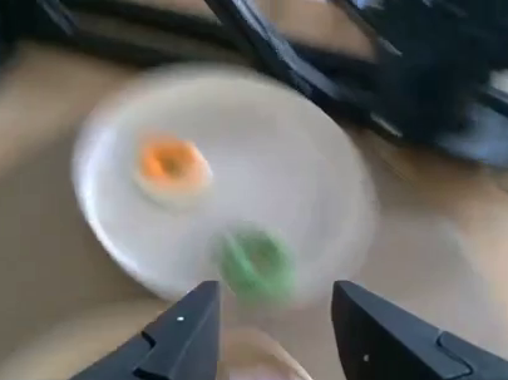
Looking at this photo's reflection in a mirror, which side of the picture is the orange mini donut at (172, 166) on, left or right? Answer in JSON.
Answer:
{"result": "right"}
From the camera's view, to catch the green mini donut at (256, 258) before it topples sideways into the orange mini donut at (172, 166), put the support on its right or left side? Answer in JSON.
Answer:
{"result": "left"}
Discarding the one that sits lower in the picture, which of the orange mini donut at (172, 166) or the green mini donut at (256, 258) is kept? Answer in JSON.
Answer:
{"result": "the orange mini donut"}
